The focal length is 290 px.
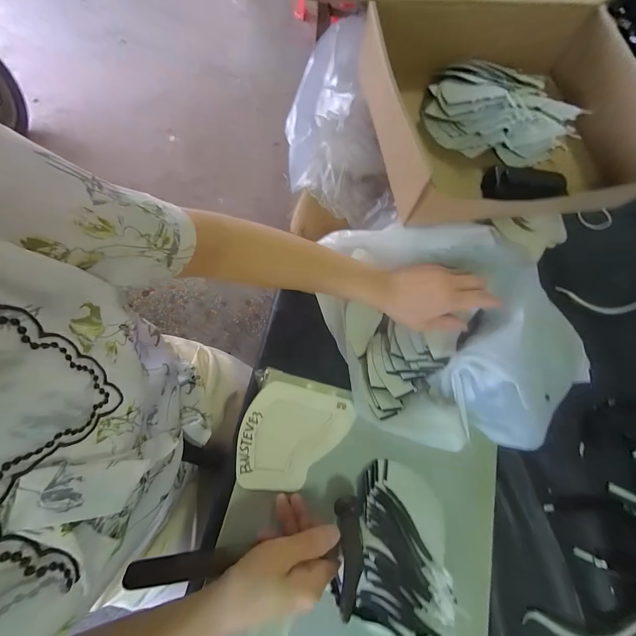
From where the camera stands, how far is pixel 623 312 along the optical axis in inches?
16.75

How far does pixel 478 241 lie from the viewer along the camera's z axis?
14.13 inches

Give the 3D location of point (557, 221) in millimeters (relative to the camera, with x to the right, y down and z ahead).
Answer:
(358, -144, 434)

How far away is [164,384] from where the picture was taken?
36.6cm

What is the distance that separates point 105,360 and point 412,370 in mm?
312

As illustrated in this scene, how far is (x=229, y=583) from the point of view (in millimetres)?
244

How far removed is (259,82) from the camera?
159.0 cm

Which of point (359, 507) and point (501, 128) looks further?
point (501, 128)

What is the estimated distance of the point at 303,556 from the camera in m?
0.256

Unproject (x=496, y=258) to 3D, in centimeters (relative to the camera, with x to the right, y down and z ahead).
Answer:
(21.8, -7.3, 35.5)

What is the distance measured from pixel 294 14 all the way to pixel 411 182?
214.0 cm

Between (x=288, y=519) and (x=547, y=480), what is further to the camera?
(x=547, y=480)

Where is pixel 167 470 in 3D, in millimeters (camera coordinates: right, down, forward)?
(-176, 178, 338)

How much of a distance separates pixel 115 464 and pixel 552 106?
2.063ft

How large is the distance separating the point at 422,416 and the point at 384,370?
0.067m

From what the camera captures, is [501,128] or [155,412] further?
[501,128]

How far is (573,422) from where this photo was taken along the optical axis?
1.250ft

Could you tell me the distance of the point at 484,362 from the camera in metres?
0.311

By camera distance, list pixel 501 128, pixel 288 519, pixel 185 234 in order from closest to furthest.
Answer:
pixel 185 234 < pixel 288 519 < pixel 501 128

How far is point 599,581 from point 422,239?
1.419 feet

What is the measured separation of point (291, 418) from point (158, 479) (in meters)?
0.157

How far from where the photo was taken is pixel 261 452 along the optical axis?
33.2cm

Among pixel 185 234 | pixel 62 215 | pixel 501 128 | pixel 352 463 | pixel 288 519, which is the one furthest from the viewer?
pixel 501 128
